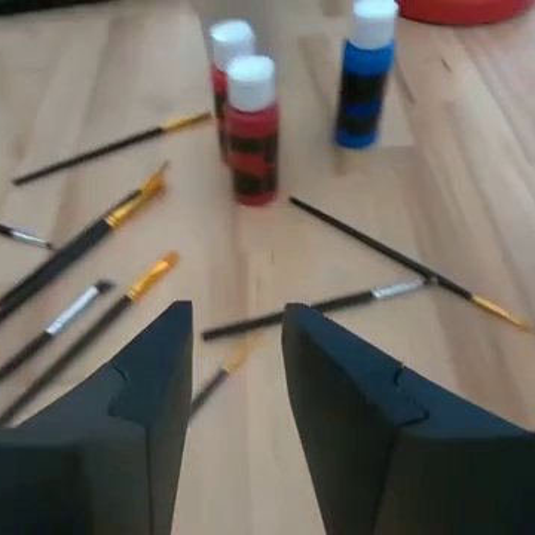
Would you say the blue paint bottle is left or right of the gripper?
A) right
B) left
A
How far in front of the end effector tip, along its axis, is the white cap near (231, 31)?
A) 24 centimeters
B) 36 centimeters
A
Ignoring left-right and up-down, how far ahead of the fingers along the tool axis is the blue paint bottle?
A) 24 centimeters
B) 50 centimeters
A
